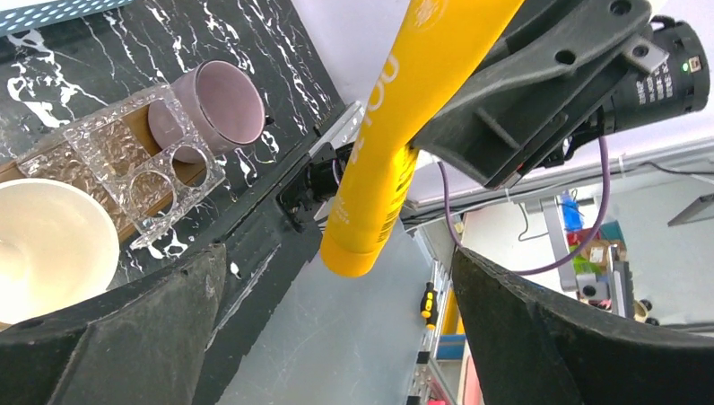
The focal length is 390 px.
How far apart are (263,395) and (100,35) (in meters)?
0.45

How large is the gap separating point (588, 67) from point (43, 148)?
0.37m

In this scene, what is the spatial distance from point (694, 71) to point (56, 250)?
40.1 cm

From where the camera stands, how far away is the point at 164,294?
9.4 cm

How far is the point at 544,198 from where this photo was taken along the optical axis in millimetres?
813

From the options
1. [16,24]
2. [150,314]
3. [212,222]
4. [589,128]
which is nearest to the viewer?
[150,314]

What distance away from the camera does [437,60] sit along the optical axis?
10.9 centimetres

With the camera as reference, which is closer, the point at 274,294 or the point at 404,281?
the point at 274,294

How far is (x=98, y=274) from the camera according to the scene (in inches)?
9.00

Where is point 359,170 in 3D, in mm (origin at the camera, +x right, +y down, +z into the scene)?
(1, -12, 141)

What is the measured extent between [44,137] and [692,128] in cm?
93.5

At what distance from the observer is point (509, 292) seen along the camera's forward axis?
0.320ft

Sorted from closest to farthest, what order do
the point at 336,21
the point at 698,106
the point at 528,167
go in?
the point at 528,167
the point at 698,106
the point at 336,21

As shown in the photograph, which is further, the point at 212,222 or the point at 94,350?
the point at 212,222

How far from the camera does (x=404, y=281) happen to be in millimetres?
875

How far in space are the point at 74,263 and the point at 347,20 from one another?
0.69 m

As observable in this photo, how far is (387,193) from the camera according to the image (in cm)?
14.7

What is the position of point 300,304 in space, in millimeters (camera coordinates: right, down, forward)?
(-83, 150, 568)

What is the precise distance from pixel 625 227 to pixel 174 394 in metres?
3.70

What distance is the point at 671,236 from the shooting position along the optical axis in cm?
285.1

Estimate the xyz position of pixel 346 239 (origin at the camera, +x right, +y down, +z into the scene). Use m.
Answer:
(-0.005, 0.016, 0.165)

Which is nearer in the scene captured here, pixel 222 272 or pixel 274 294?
pixel 222 272

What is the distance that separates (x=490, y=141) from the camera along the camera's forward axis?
0.19 m
